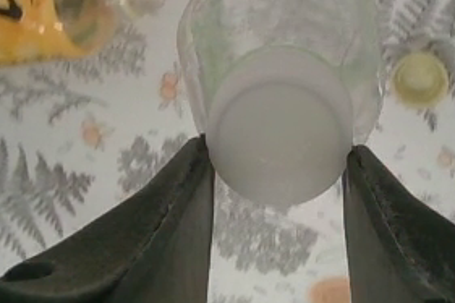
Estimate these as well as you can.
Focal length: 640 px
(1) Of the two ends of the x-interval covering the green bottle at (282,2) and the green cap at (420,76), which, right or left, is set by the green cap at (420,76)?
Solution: Right.
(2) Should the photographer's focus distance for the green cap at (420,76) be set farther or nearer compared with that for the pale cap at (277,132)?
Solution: Farther.
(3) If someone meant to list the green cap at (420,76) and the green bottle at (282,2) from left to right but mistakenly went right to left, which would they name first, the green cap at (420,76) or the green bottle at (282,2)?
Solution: The green cap.
